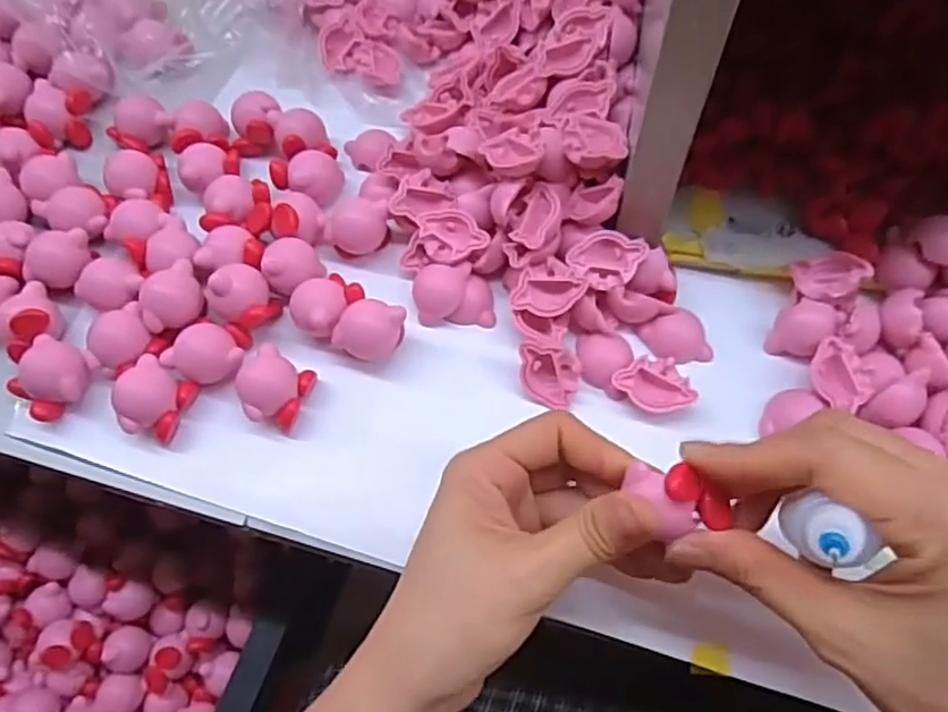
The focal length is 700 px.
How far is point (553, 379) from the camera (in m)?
0.334
